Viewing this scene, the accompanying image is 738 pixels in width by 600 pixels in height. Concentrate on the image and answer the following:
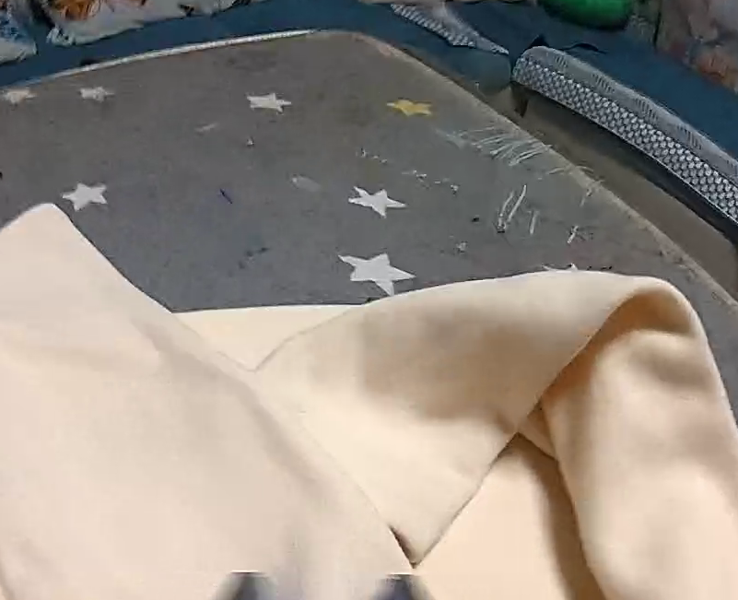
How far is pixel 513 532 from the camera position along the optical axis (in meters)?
0.189

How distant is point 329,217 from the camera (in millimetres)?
312

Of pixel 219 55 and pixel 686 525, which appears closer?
pixel 686 525

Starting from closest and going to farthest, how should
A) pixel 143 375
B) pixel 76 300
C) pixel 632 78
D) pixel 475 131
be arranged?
1. pixel 143 375
2. pixel 76 300
3. pixel 475 131
4. pixel 632 78

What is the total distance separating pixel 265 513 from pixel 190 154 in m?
0.228

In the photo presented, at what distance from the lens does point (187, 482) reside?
0.180 metres

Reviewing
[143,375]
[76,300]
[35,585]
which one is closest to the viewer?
[35,585]

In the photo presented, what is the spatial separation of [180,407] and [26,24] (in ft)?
5.138

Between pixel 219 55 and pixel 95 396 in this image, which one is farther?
pixel 219 55

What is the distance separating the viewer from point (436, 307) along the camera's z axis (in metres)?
0.204

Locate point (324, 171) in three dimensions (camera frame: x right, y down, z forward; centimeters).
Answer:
(-2.2, -6.5, 34.4)

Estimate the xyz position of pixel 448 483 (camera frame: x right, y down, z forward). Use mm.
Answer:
(24, 53, 194)

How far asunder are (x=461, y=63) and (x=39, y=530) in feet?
4.920

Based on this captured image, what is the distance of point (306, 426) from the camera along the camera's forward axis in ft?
0.647

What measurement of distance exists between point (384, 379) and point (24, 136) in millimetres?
274

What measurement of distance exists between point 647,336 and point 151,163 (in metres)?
0.255

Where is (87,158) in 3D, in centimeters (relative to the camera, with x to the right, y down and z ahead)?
(-14.5, -7.9, 33.6)

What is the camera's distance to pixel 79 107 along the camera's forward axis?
1.265 ft

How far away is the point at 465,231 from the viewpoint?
1.041 ft

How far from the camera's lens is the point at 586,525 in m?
0.175

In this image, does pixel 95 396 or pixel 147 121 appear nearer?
pixel 95 396

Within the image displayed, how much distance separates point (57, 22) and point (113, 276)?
143.8 centimetres

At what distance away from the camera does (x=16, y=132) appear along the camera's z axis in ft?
1.173
